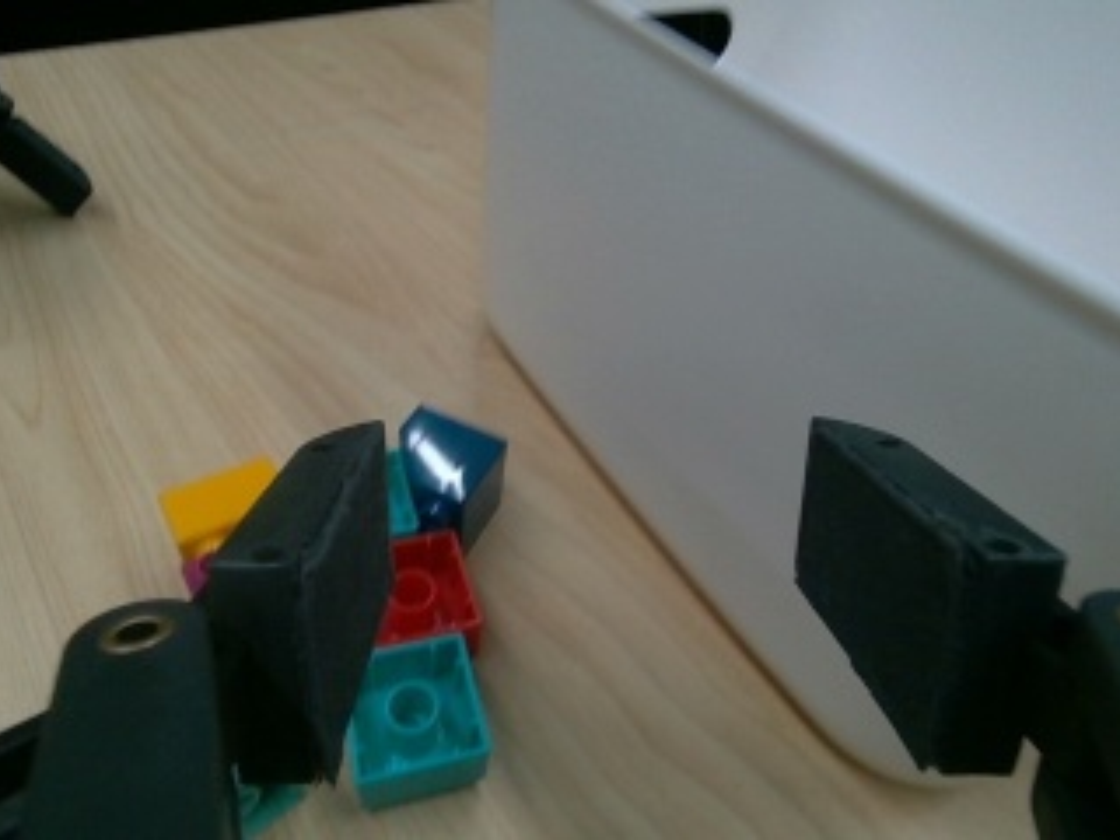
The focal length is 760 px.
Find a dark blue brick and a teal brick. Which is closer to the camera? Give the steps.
Dark blue brick: pixel (453, 463), depth ~ 22.7 cm
Teal brick: pixel (421, 715), depth ~ 19.1 cm
Depths: 19.1 < 22.7
Answer: teal brick
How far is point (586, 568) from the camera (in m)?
0.24
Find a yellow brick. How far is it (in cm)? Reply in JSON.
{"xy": [215, 505], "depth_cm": 20.8}
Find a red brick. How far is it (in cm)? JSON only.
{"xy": [428, 589], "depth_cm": 20.9}
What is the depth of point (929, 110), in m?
0.29
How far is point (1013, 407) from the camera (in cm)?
12.4
